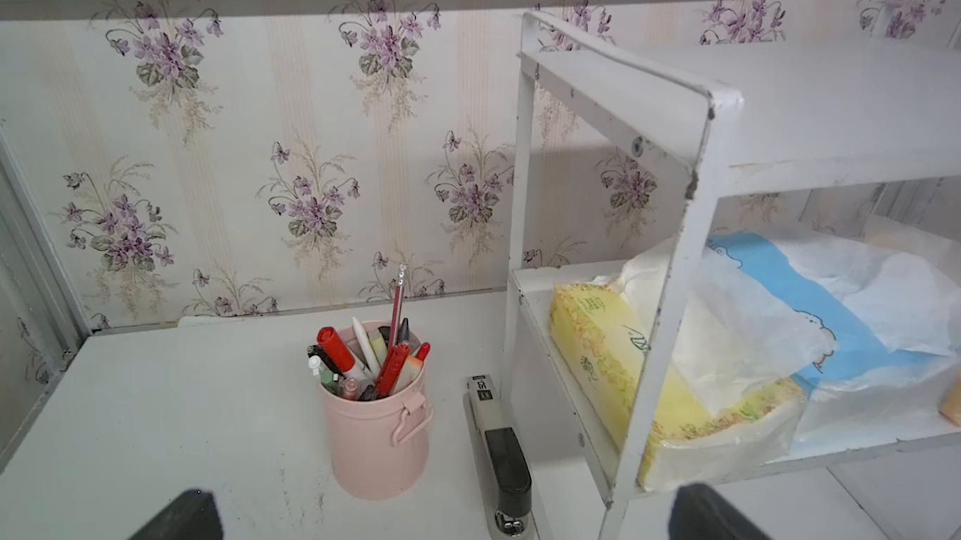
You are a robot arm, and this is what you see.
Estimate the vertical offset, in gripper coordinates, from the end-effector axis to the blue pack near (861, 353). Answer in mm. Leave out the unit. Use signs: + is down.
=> 78
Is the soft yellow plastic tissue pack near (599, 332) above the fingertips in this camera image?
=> Yes.
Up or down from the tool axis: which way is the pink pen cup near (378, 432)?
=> down
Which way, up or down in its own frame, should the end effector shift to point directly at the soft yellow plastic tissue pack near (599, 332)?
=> down
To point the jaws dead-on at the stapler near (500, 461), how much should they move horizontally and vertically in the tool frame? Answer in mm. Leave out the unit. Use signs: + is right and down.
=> (43, 237)
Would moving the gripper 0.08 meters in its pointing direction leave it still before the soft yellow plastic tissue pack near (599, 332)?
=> Yes.
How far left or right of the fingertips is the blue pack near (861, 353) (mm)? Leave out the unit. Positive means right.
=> 223
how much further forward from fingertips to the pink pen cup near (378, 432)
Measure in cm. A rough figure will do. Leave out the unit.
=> 21
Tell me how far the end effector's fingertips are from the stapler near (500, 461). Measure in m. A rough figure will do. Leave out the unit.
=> 0.32
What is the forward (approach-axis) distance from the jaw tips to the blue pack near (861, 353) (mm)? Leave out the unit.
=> 139
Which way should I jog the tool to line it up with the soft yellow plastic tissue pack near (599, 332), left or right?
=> right
